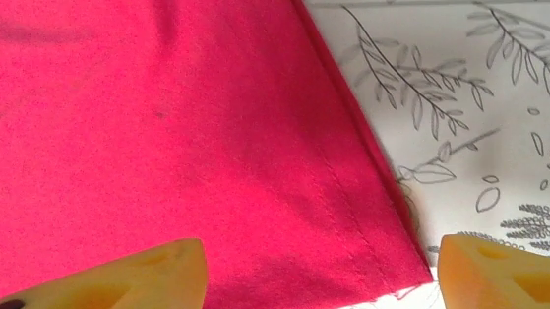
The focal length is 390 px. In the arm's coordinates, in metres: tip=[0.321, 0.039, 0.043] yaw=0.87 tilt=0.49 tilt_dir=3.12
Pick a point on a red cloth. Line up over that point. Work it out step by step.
Red cloth: at (178, 103)
Where the gripper would land: (352, 212)
Gap right in the picture ≈ -0.064 m
Gap up in the picture ≈ 0.035 m
Picture right, in the arm's axes = (cos(yaw), sin(yaw)) = (cos(0.87), sin(0.87)) = (0.645, 0.764)
Picture up, in the arm's axes = (-sin(yaw), cos(yaw)) = (-0.764, 0.645)
Move = gap right × picture right + gap up × picture up = -0.064 × (0.645, 0.764) + 0.035 × (-0.764, 0.645) = (-0.068, -0.026) m
Target = tip + move = (0.321, 0.039) + (-0.068, -0.026) = (0.253, 0.013) m
Distance to move = √((-0.068)² + (-0.026)²) = 0.073 m
Lined up before moving (within 0.02 m)? 0.073 ≥ 0.02, so no
